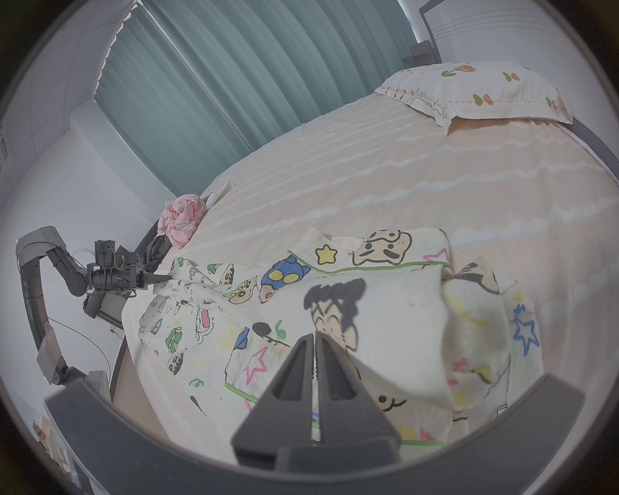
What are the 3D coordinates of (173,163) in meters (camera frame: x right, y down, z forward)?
(-1.684, -1.041, 1.597)

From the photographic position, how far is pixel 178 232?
0.504 m

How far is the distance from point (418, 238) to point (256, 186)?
45.9 cm

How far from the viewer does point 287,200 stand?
301 millimetres

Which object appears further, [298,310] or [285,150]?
[285,150]

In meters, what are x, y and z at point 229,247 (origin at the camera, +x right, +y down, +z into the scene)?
(-0.151, 0.001, 0.301)

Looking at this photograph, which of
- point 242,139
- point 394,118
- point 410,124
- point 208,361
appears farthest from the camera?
point 242,139

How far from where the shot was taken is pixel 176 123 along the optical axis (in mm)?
1216

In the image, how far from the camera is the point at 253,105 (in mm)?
1114

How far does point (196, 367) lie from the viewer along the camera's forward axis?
0.138m

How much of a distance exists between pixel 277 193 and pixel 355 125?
332mm

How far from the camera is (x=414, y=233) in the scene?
12.0cm

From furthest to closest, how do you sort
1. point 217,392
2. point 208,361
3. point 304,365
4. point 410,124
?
point 410,124 > point 208,361 > point 217,392 > point 304,365

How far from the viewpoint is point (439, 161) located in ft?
0.572

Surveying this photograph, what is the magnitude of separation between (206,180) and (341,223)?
219.7 centimetres

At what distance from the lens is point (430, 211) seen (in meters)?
0.141

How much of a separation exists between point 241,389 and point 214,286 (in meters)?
0.169

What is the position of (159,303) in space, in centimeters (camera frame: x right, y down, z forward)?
(-34.7, 13.0, 29.6)

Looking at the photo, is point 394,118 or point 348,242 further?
point 394,118

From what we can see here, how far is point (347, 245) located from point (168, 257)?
0.757 metres

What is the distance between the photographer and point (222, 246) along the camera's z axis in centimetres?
32.4

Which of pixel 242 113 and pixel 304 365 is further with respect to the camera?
pixel 242 113

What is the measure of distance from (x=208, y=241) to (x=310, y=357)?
1.356ft
